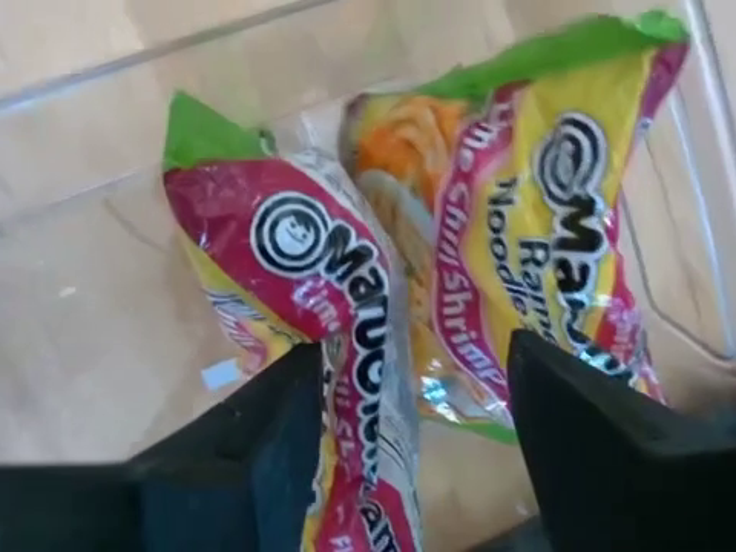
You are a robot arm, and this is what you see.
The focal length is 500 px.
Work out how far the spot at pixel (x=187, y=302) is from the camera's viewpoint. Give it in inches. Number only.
7.6
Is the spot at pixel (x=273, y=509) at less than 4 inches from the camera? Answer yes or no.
Yes
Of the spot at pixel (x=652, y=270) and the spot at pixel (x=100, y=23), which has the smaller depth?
spot at pixel (x=100, y=23)
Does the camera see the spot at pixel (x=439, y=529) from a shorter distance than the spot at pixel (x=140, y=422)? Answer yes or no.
No
